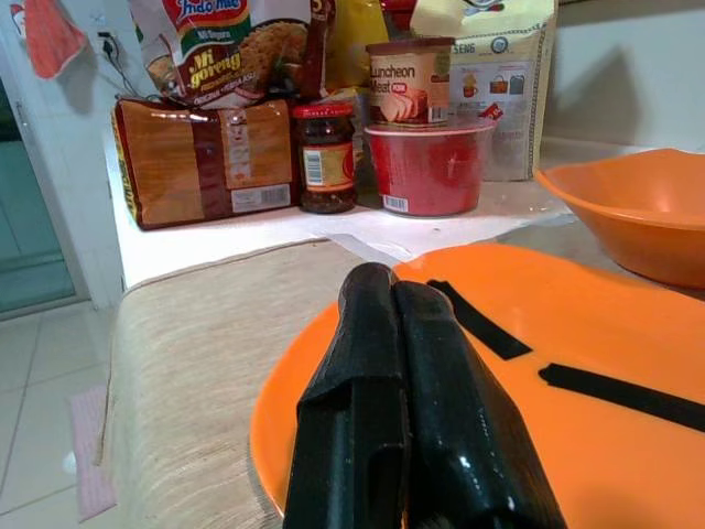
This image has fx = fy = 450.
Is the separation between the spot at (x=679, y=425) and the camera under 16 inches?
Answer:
Yes
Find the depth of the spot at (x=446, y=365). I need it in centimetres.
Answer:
I'd say 6.6 centimetres.
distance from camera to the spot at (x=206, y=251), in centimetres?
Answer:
Roughly 39.6 centimetres from the viewpoint.
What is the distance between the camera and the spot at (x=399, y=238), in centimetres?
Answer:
Depth: 40.3 centimetres.
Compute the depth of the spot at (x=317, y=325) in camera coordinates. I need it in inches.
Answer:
It's roughly 9.1 inches from the lens.
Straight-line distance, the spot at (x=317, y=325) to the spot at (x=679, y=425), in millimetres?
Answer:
162 millimetres or so.
